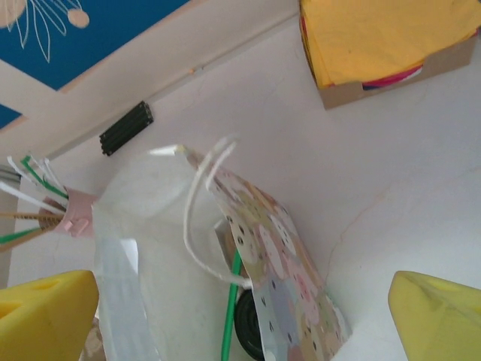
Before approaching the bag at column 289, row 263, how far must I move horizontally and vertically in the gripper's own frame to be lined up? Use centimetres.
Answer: right by 4.5 centimetres, down by 12.3 centimetres
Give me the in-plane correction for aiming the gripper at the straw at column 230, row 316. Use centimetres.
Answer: left by 1.3 centimetres, down by 22.2 centimetres
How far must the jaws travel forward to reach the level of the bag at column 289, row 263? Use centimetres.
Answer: about 14.6 centimetres
